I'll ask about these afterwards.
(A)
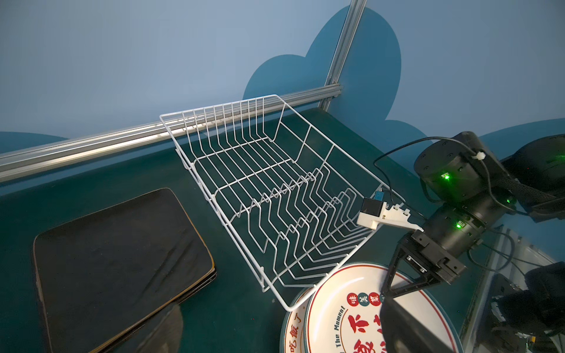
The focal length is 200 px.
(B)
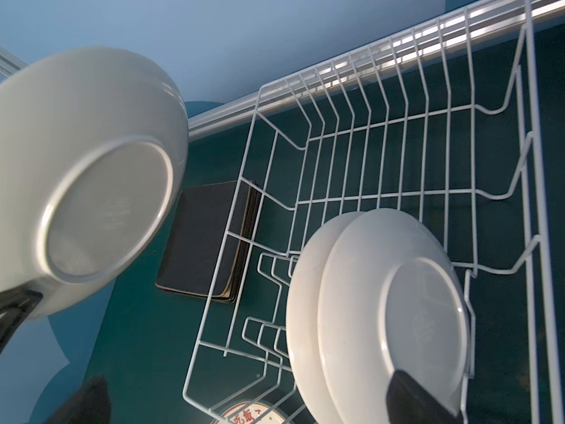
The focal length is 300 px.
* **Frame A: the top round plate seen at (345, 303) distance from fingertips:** 10.4 inches
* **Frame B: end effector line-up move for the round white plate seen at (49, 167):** Left 4.1 inches / up 1.5 inches
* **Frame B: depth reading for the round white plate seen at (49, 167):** 6.4 inches
